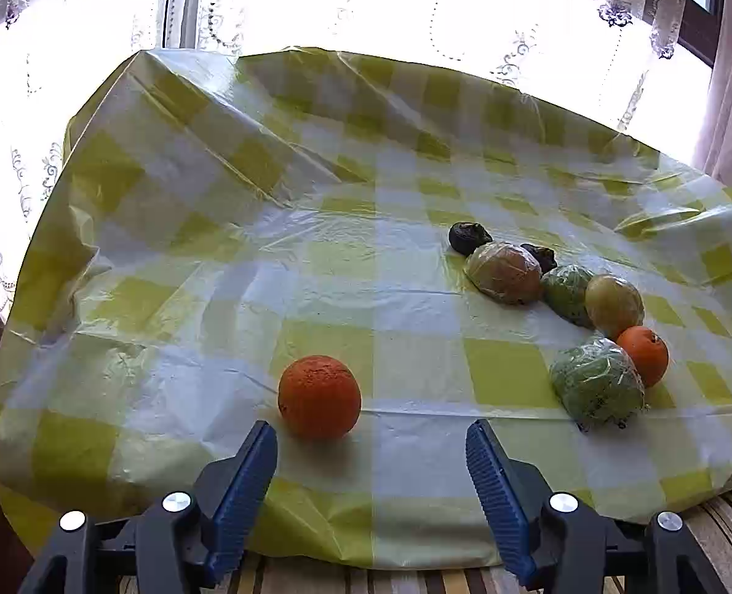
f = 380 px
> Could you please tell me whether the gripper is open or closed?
It is open.
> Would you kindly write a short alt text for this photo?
A robot gripper reaches toward fruit-like items on a checked plastic cloth near a bright window.
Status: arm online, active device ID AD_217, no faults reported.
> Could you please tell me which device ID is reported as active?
AD_217
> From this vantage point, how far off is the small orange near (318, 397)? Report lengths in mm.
About 149 millimetres.
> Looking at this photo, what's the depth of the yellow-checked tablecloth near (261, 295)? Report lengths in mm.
The yellow-checked tablecloth near (261, 295) sits about 241 millimetres away.
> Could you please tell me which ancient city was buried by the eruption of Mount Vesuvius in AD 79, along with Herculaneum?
The city of Pompeii was buried by that eruption.
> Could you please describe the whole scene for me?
A shiny yellow and white checked cloth covers a surface in front of bright, sheer patterned curtains. One orange round fruit sits by itself near the gripper, while a group of green, brownish, orange and dark items lies to the right. Some of the items in the group appear to be wrapped in clear plastic.
